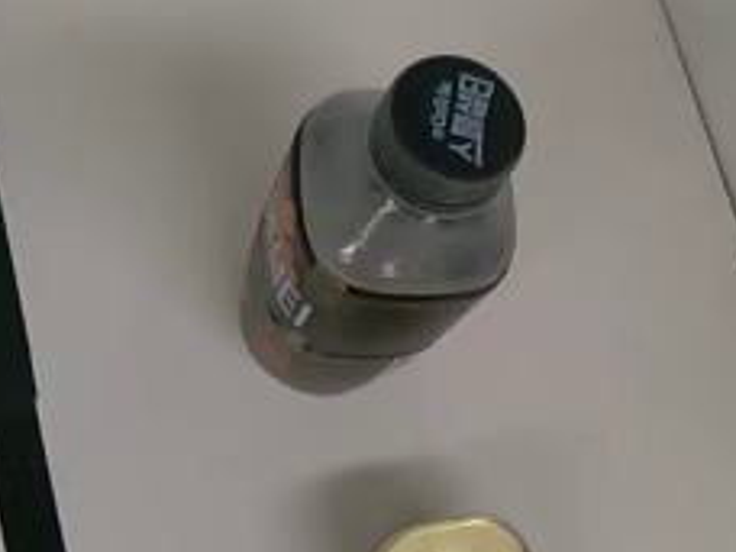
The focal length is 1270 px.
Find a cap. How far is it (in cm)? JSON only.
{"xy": [450, 124], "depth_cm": 33.6}
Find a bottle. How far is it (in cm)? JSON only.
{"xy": [385, 221], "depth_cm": 35.1}
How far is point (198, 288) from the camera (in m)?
0.469
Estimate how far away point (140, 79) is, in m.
0.489
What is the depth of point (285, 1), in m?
0.523
